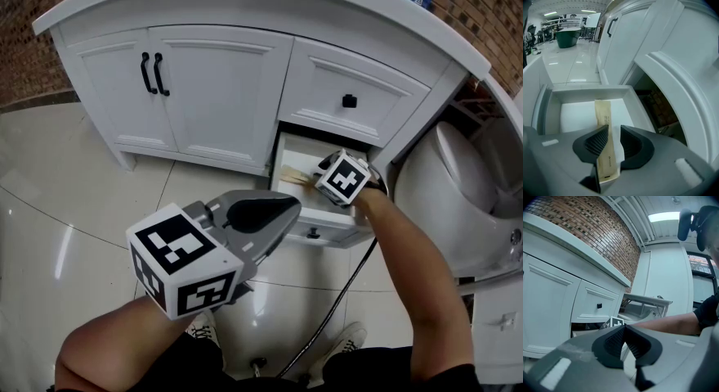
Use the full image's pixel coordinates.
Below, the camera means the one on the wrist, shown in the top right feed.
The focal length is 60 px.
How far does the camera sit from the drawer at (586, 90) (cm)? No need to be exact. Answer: Approximately 12 centimetres
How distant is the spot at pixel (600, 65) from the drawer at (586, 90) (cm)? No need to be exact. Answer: Approximately 42 centimetres
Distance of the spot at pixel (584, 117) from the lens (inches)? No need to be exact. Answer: Approximately 5 inches
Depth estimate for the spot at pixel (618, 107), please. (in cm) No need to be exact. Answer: Approximately 17 centimetres
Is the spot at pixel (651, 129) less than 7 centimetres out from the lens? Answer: No
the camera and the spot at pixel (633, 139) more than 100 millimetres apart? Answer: No
